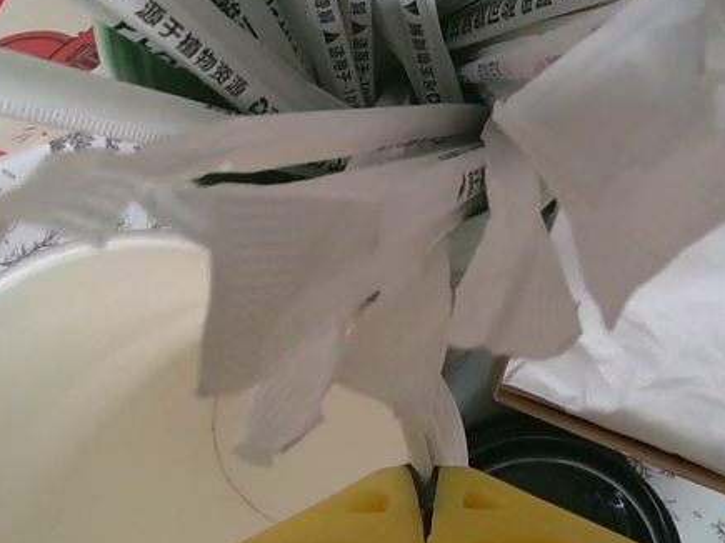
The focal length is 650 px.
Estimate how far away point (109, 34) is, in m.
0.107
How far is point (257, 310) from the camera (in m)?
0.065
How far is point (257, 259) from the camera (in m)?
0.063
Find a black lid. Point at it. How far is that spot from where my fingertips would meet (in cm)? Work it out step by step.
Where the fingertips would meet: pixel (424, 502), depth: about 9.3 cm
Black lid: pixel (539, 458), depth: about 21.1 cm
Forward = object depth - fingertip depth = 21.1 - 9.3 = 11.8 cm
Right of the fingertips: about 3.9 cm
Down from the fingertips: about 3.1 cm
Total distance = sqrt(forward^2 + right^2 + down^2) = sqrt(11.8^2 + 3.9^2 + 3.1^2) = 12.8 cm
